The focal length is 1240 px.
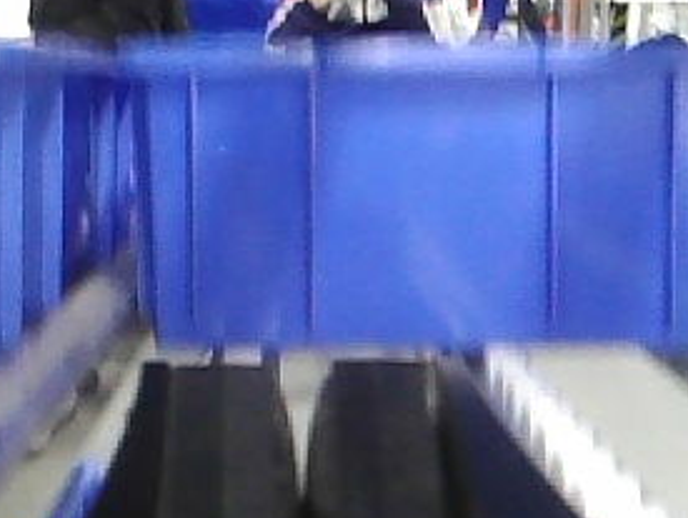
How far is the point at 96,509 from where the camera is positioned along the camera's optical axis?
3.74 inches

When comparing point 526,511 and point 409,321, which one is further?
point 409,321

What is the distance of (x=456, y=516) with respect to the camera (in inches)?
3.76

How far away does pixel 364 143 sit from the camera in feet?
2.242

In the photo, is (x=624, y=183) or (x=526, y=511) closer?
(x=526, y=511)

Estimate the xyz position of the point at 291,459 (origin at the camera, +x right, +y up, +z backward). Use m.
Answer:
(-0.004, -0.016, -0.102)

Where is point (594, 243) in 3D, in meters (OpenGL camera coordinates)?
(0.138, 0.009, -0.696)

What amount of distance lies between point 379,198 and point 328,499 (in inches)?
23.47

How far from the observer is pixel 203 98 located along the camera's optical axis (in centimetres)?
67.8

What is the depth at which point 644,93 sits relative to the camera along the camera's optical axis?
0.689 m

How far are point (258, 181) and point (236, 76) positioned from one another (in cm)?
6.0

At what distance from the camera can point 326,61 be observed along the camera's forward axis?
2.214 ft

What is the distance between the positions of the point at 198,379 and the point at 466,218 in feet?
1.938

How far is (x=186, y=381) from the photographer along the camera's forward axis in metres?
0.110

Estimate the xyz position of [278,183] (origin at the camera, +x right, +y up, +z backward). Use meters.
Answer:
(-0.036, 0.042, -0.690)

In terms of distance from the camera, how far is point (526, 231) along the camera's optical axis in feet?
2.285

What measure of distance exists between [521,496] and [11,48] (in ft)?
1.782

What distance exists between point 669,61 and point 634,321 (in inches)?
5.73

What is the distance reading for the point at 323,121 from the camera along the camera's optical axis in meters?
0.682

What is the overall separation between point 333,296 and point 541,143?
0.470ft
